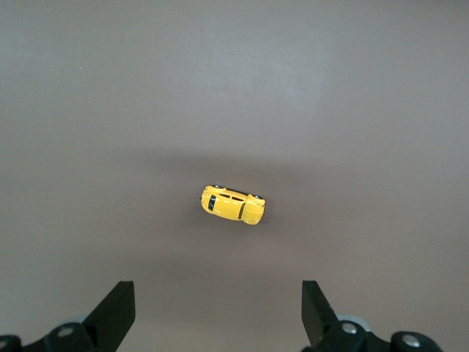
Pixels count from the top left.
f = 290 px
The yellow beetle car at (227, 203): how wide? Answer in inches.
1.9
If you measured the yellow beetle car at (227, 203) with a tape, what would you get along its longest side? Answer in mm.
104
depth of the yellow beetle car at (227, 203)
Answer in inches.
17.9
